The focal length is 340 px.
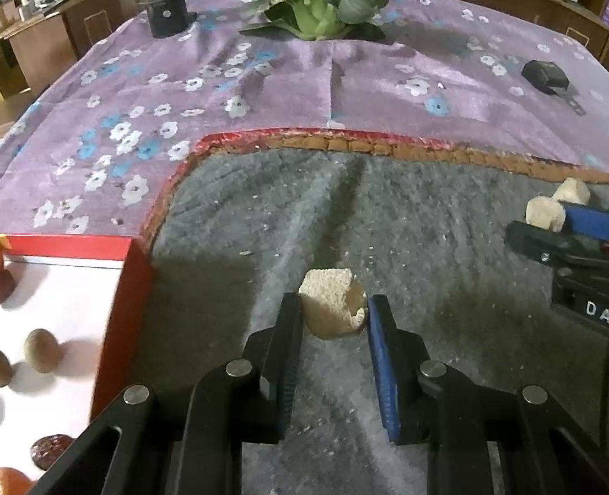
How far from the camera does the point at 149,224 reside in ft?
0.654

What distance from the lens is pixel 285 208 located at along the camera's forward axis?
0.201 metres

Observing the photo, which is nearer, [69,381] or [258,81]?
[69,381]

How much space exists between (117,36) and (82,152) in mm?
294

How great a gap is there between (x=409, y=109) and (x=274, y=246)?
0.171 metres

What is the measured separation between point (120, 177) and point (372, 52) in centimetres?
27.2

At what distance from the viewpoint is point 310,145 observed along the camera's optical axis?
0.222 m

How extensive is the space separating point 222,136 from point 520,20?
0.595m

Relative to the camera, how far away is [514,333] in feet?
0.506

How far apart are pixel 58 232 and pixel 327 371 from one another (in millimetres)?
215

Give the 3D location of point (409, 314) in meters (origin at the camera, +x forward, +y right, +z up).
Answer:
(0.165, 0.053, -0.035)

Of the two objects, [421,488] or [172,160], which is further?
[172,160]

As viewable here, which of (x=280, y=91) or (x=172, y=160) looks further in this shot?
(x=280, y=91)

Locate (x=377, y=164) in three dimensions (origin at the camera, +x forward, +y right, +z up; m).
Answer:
(0.215, 0.048, 0.054)

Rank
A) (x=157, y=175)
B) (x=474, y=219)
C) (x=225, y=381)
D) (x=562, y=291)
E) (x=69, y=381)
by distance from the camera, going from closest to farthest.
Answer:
(x=225, y=381) → (x=562, y=291) → (x=69, y=381) → (x=474, y=219) → (x=157, y=175)

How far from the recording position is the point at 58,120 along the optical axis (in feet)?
0.956

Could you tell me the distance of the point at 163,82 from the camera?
30.8cm

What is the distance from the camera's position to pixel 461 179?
0.209 m

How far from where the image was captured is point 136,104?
29.0 cm

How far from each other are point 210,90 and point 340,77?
0.125 m

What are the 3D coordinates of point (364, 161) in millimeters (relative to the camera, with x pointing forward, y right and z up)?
(217, 39, 56)

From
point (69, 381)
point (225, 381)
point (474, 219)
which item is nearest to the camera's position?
point (225, 381)

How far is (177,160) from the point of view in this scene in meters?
0.237
